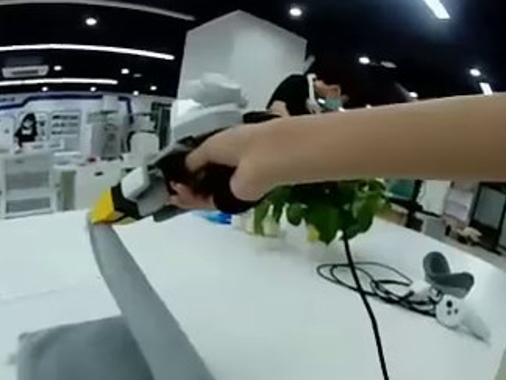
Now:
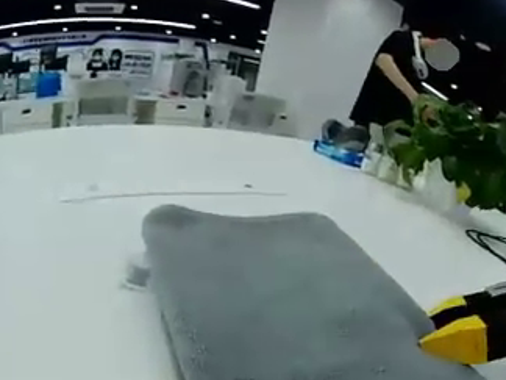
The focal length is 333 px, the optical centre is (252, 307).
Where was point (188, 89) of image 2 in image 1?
[106, 153]
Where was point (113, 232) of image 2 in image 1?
[4, 330]
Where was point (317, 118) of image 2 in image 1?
hidden
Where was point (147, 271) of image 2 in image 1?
[18, 355]
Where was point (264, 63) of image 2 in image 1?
[178, 116]
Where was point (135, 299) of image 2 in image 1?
[10, 373]
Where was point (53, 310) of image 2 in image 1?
out of view
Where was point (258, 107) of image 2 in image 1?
hidden
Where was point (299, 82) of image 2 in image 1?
hidden
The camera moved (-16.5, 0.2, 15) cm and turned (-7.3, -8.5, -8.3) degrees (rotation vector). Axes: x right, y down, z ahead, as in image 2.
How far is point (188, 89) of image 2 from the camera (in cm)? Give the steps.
Match in image 1: (106, 153)
Lens distortion: too large to triangulate
Depth ≈ 271.2 cm
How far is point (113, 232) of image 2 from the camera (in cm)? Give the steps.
Match in image 1: (4, 330)
Lens distortion: too large to triangulate
Depth ≈ 26.2 cm
